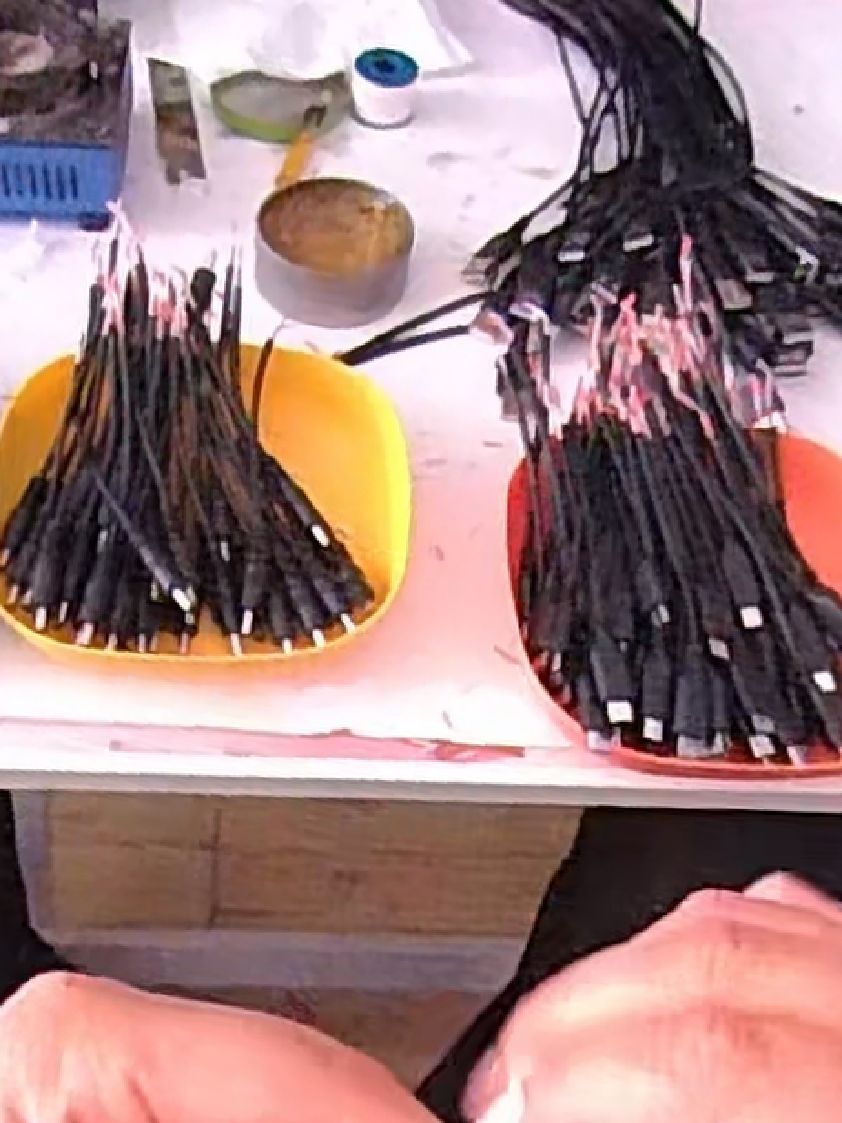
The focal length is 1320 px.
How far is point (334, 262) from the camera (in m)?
0.533
